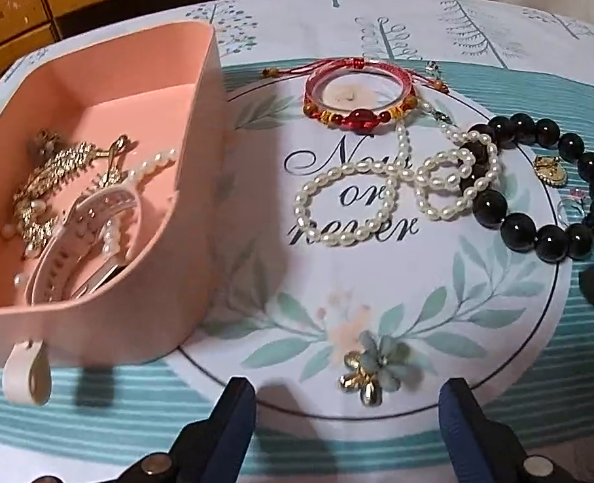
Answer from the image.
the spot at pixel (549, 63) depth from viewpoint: 242 mm.
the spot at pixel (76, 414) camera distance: 128 mm.
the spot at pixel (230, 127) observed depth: 207 mm.
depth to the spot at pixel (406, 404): 122 mm.
